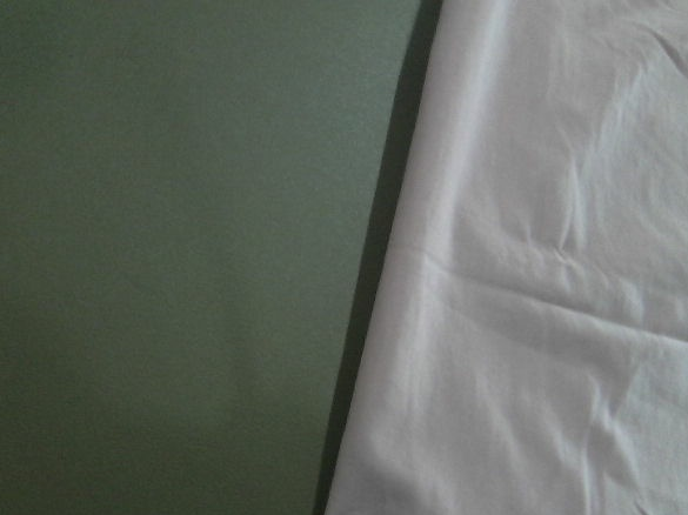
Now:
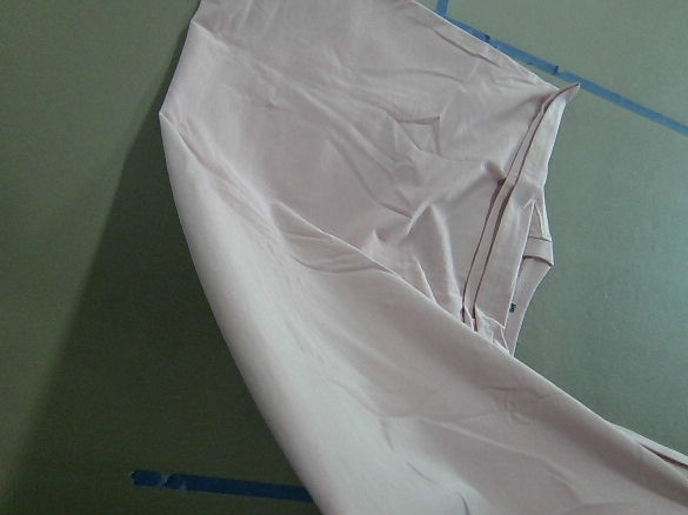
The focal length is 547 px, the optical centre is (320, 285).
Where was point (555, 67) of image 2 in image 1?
out of view
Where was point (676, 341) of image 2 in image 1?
out of view
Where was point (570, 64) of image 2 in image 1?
out of view
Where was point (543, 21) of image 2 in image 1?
out of view
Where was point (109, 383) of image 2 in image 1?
out of view
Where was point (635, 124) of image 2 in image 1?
out of view
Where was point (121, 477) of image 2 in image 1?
out of view
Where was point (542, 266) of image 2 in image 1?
out of view
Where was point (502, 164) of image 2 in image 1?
out of view
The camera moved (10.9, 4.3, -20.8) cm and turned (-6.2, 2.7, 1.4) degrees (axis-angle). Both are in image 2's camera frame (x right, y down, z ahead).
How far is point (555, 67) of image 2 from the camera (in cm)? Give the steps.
Match in image 1: out of view, so can't triangulate
Depth by eye ≈ 50.7 cm
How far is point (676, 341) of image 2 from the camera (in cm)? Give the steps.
Match in image 1: out of view, so can't triangulate
Depth by eye ≈ 54.8 cm
